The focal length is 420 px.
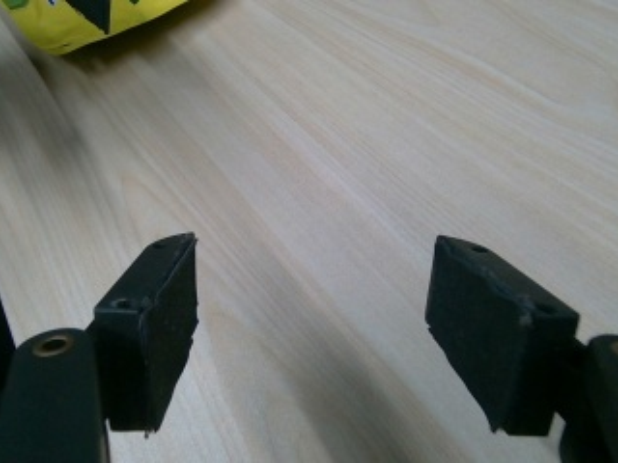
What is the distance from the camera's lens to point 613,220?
0.150m

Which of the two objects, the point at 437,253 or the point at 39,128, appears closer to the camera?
the point at 437,253

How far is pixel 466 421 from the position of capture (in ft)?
0.409

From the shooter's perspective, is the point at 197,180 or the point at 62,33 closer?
the point at 197,180

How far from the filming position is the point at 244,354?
5.57 inches

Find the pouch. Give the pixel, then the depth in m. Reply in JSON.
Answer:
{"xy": [95, 20], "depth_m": 0.174}

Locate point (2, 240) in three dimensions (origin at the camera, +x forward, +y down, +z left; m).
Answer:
(0.178, 0.004, 0.139)

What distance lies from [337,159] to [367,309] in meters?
0.067

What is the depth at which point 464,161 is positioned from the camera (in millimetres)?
169

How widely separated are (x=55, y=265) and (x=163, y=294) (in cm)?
12.5

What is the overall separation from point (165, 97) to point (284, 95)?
0.065m

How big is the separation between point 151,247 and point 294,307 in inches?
2.74

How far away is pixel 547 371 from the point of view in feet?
0.233

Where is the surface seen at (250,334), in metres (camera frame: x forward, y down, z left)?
(0.145, 0.036, 0.021)

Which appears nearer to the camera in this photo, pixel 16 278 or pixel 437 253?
pixel 437 253

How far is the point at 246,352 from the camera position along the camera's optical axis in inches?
5.58

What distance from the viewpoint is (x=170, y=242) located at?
0.092 meters

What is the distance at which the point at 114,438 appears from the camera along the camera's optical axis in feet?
0.417
